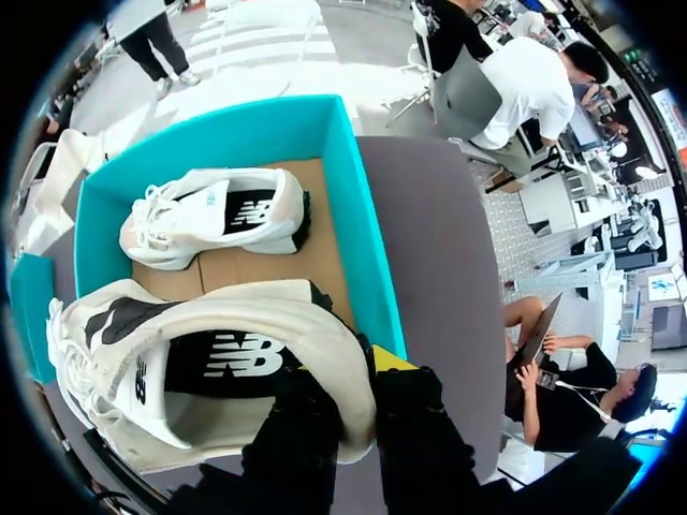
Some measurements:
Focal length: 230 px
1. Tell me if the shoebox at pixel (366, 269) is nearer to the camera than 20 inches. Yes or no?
Yes.
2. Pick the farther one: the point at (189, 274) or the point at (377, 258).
point at (189, 274)
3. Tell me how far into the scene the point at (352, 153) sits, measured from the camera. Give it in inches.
7.7
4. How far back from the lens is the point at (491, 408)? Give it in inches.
15.3
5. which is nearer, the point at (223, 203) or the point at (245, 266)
point at (223, 203)
